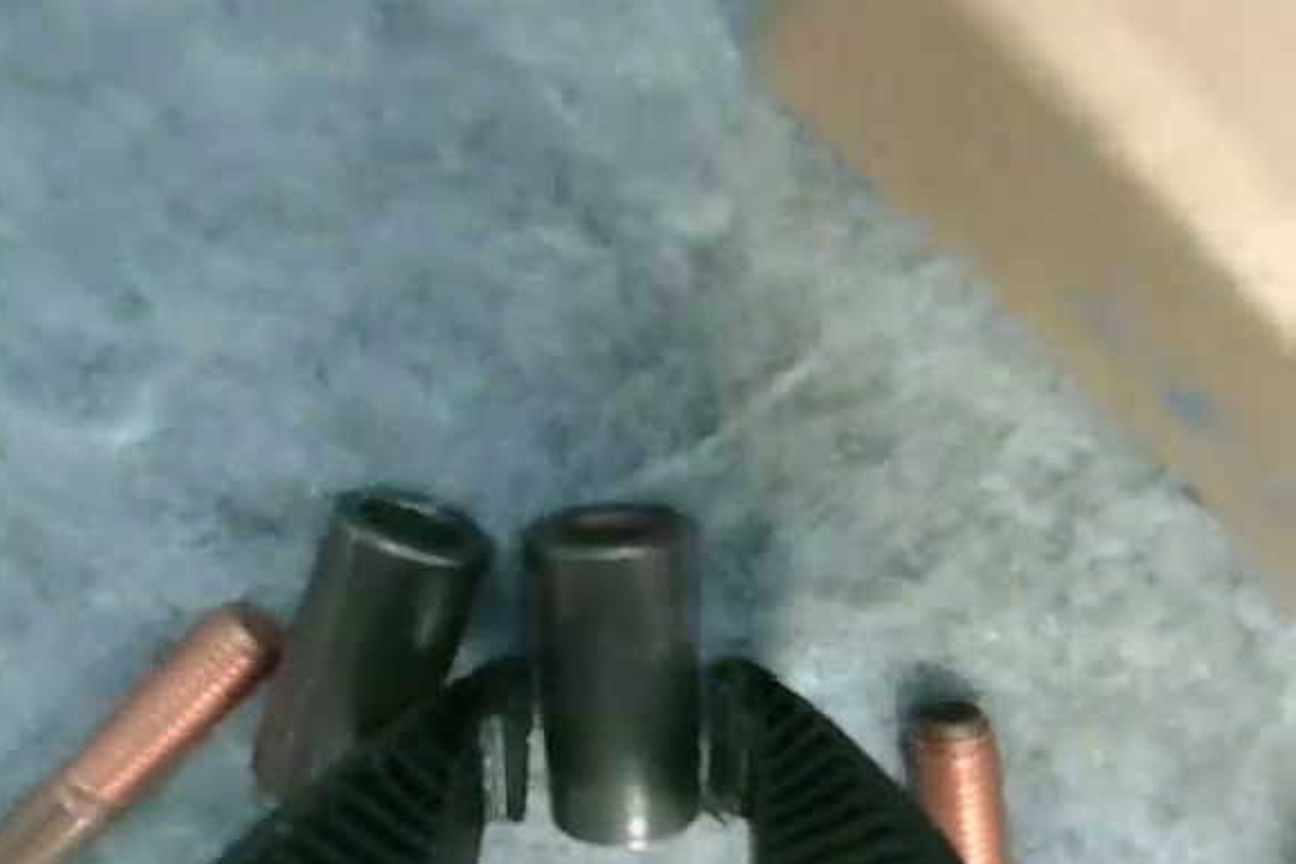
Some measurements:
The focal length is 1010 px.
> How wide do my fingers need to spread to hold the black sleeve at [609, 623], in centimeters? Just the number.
1.8
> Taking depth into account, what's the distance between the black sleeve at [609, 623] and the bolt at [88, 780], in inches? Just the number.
2.6
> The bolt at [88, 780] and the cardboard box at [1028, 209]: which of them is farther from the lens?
bolt
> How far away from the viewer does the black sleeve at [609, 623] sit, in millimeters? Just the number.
105
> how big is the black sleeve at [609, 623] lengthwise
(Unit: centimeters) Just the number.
3.8
